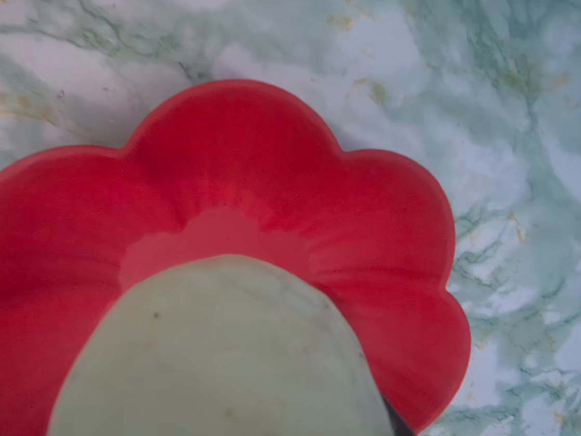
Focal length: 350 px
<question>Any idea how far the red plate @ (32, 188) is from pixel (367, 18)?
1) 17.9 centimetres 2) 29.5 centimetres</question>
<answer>1)</answer>
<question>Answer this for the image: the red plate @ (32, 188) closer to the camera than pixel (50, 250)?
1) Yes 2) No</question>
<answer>1)</answer>
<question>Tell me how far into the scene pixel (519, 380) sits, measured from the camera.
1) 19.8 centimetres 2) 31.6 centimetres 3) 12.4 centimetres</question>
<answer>2)</answer>
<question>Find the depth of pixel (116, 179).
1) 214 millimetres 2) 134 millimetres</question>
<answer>2)</answer>
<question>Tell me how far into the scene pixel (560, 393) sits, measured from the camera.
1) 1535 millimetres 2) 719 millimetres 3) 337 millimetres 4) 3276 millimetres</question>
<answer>3)</answer>
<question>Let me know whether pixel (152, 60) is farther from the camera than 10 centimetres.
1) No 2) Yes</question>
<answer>2)</answer>
